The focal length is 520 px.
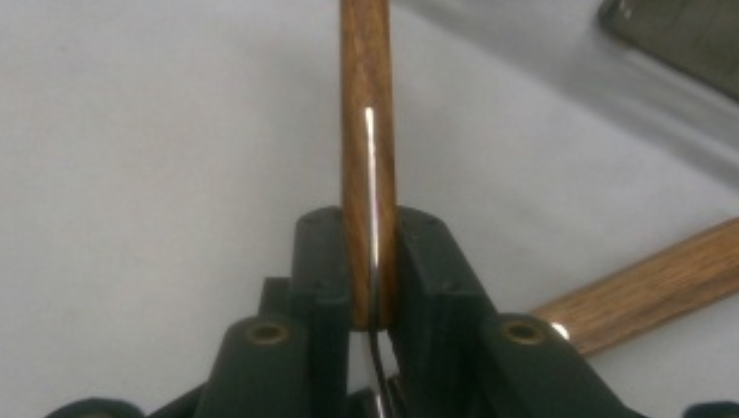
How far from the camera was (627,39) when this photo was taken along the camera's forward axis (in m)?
0.161

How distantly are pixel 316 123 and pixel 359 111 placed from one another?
0.211ft

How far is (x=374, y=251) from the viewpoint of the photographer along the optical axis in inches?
3.42

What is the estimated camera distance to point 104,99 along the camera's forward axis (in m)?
0.150

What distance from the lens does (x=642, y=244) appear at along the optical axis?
0.143 m

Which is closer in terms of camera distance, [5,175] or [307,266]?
[307,266]

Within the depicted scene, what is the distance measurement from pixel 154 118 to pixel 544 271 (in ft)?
0.384

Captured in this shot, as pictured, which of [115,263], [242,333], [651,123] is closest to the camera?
[242,333]

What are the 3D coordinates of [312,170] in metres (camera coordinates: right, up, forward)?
(-0.016, 0.011, 0.145)

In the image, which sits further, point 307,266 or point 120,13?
point 120,13

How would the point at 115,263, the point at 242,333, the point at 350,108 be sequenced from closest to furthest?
the point at 242,333, the point at 350,108, the point at 115,263

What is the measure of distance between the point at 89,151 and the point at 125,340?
0.185 feet

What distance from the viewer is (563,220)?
0.144 m

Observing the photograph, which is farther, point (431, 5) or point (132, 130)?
point (431, 5)

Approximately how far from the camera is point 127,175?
0.465ft

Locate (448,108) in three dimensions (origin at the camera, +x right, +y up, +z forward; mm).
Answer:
(23, 29, 155)

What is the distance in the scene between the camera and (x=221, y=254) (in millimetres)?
135

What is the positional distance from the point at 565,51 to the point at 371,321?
0.118 metres

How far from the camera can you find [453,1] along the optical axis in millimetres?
169

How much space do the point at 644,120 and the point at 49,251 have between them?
0.170m

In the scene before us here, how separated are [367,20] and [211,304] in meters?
0.081

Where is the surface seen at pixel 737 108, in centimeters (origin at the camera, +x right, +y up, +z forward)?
(10.5, 2.9, 15.9)

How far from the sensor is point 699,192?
149 millimetres
